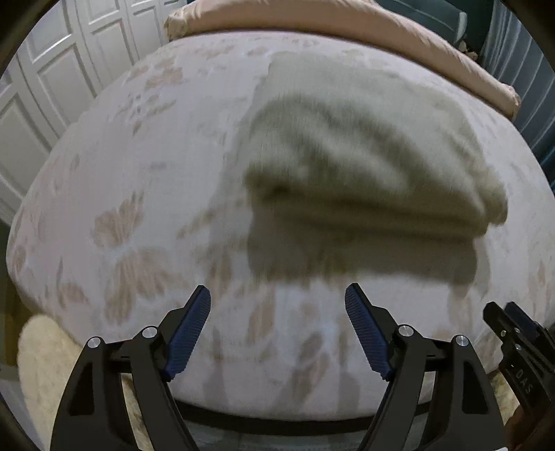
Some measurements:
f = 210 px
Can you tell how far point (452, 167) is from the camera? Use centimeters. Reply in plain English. Approximately 12.4 centimetres.
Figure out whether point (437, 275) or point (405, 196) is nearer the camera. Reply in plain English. Going with point (405, 196).
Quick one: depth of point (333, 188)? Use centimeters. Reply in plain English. Somewhere near 12.6 centimetres.
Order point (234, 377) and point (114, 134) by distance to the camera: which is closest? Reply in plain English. point (234, 377)
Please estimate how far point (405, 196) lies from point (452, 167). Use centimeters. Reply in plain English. I get 5.9 centimetres.
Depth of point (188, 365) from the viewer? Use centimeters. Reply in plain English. Approximately 11.9 centimetres.
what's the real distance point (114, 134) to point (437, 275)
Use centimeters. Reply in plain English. My estimate is 41.2 centimetres.
